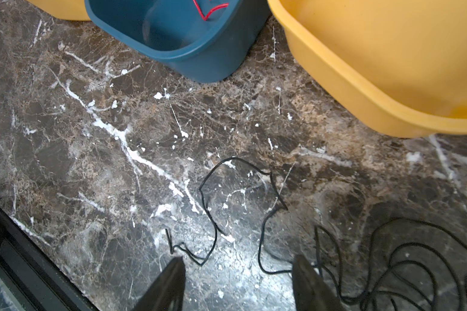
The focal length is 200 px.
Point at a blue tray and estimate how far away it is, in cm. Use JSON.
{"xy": [141, 6], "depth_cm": 22.6}
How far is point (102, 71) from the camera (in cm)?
25.8
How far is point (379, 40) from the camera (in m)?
0.16
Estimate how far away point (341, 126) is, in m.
0.16
